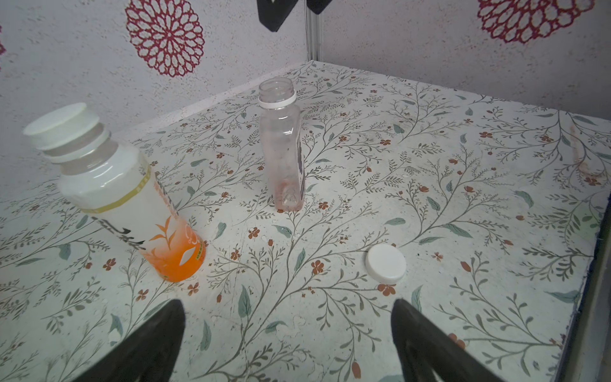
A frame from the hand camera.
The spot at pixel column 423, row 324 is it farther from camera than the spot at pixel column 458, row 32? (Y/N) N.
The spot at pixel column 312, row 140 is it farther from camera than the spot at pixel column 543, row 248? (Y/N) Y.
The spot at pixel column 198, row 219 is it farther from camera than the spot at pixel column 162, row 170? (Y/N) N.
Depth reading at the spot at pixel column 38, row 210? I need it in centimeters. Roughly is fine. 38 cm.
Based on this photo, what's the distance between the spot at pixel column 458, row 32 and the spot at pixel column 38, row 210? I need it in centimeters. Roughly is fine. 89 cm.
